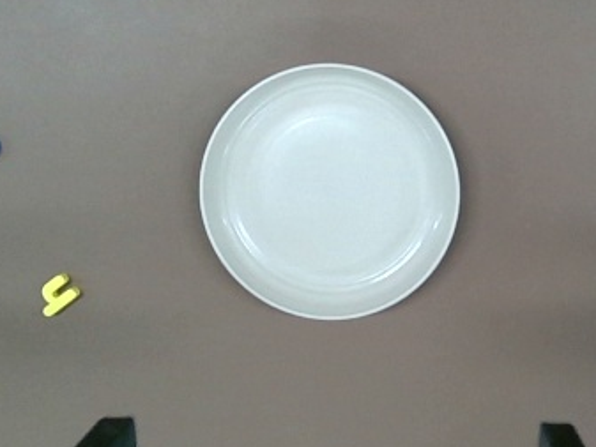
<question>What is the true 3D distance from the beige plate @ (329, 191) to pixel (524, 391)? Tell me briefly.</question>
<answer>Estimated: 9.1 inches.</answer>
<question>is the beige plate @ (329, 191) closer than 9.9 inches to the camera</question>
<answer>no</answer>
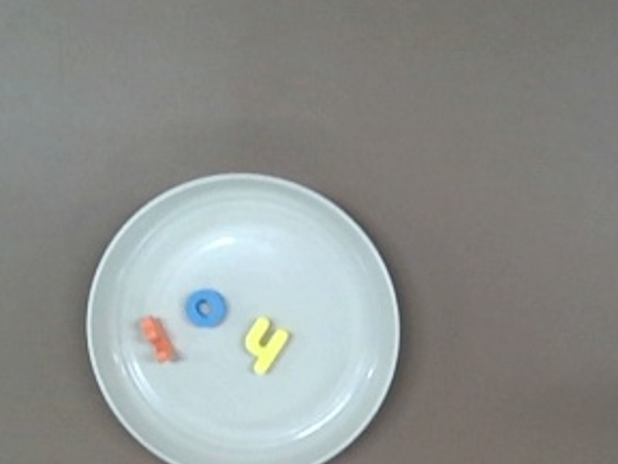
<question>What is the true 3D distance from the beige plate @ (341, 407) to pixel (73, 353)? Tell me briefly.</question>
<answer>Estimated: 7.2 inches.</answer>
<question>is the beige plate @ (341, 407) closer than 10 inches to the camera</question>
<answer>no</answer>
